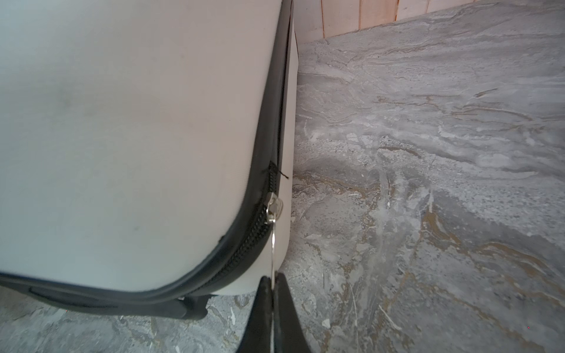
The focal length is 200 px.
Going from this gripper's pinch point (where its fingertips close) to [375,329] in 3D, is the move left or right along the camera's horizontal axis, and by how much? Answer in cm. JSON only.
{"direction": "right", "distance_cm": 7.8}

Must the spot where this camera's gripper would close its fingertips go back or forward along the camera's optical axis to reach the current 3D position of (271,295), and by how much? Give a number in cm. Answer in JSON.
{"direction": "back", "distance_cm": 1.8}

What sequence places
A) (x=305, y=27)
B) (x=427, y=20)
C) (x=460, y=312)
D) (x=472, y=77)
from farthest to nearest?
(x=305, y=27)
(x=427, y=20)
(x=472, y=77)
(x=460, y=312)

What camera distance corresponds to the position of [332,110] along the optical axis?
280mm

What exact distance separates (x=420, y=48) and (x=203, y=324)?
0.44 metres

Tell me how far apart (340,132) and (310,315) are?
0.19 metres

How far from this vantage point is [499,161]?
17.9 cm

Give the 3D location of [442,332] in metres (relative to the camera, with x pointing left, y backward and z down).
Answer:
(-0.117, -0.132, 0.100)

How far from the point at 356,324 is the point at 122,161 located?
17.8cm

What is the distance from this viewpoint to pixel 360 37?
36.4 centimetres

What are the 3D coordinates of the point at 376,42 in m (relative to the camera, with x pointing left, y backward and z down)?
(-0.188, -0.341, -0.212)

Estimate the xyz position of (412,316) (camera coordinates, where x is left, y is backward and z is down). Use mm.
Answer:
(-103, -140, 96)

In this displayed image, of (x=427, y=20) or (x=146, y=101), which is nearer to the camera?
(x=146, y=101)

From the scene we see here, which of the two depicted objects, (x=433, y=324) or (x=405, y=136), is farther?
(x=405, y=136)

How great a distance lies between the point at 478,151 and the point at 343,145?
4.80 inches

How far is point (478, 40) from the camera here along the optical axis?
26.9cm

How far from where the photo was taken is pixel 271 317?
0.07 m

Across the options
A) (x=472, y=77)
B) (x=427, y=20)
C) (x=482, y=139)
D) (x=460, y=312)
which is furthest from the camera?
(x=427, y=20)

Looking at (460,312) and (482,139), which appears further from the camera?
(482,139)

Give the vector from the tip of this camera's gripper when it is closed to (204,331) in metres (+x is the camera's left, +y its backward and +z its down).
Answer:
(0.055, -0.080, 0.081)

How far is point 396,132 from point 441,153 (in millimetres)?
47

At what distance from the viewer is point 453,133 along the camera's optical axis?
206 millimetres

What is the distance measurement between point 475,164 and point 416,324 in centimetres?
14.6

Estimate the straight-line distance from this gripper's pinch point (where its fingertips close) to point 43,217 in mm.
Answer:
84

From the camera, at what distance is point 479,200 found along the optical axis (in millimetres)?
167

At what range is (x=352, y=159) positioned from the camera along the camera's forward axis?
0.23 meters

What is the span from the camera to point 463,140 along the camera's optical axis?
0.20 metres
